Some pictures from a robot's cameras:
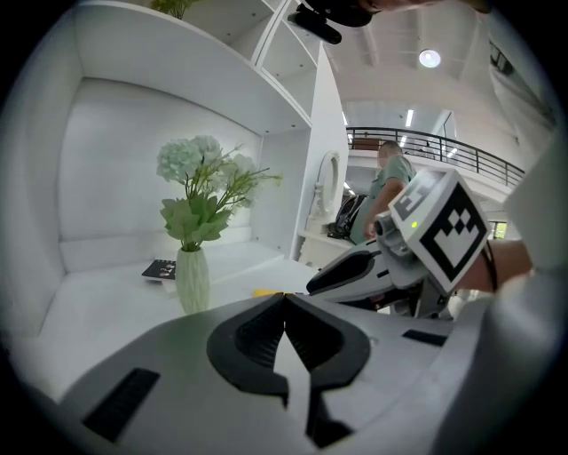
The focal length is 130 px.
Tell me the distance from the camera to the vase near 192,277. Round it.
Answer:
~17 cm
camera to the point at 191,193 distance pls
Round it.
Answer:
~15 cm
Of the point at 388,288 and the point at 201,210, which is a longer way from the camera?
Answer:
the point at 201,210
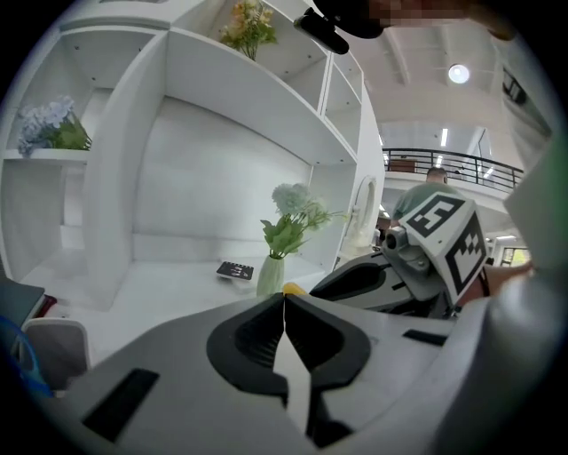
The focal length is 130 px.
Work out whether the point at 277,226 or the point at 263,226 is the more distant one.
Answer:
the point at 263,226
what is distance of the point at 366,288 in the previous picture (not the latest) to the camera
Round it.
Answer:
~10 cm
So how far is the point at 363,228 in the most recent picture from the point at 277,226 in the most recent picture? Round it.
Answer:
~146 cm
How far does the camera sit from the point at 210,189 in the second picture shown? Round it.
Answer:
~40 cm
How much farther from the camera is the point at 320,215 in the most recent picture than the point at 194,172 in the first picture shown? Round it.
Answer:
14 cm
